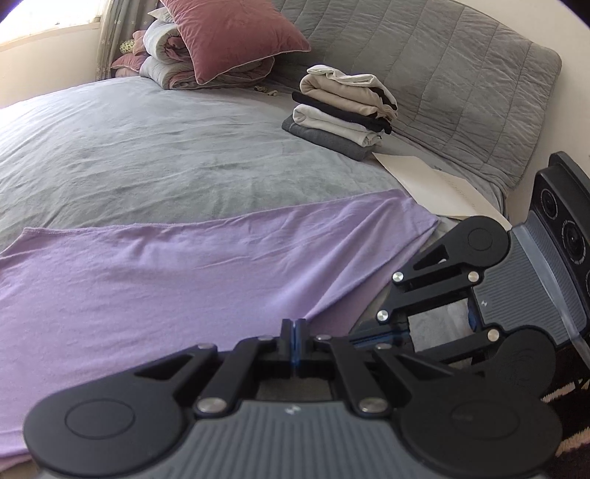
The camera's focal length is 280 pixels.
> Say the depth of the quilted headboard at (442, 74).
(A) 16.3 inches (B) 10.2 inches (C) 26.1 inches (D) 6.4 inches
C
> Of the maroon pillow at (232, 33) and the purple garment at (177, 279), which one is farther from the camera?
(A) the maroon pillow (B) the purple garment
A
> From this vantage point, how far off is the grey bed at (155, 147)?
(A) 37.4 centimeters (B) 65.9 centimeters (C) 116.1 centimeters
A
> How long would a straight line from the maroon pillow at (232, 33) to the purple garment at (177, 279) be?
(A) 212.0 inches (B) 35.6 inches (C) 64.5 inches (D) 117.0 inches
B
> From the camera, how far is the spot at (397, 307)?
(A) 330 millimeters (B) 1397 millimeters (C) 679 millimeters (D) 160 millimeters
D
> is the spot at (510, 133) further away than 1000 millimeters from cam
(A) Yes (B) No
B
